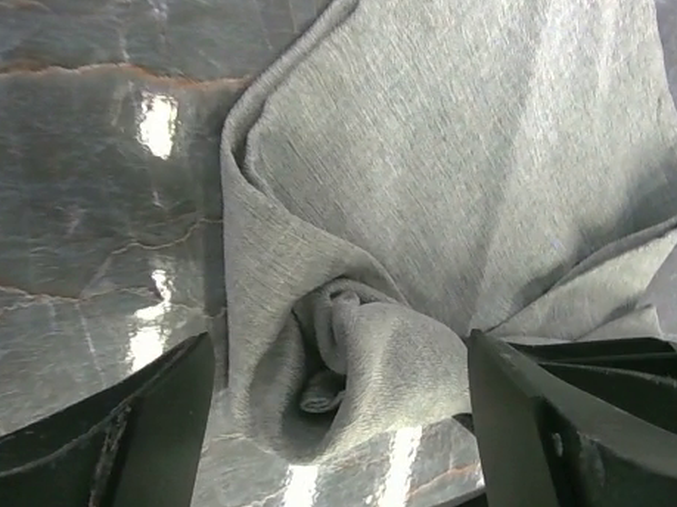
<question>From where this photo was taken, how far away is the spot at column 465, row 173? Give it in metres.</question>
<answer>0.22 metres</answer>
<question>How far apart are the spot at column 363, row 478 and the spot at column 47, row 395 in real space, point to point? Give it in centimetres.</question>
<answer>14 centimetres</answer>
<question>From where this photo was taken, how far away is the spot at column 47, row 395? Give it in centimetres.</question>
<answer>15 centimetres</answer>
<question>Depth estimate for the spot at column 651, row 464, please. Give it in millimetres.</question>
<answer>66 millimetres</answer>
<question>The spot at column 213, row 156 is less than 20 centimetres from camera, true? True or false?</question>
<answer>true</answer>
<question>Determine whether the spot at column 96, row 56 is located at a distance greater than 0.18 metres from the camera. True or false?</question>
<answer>false</answer>
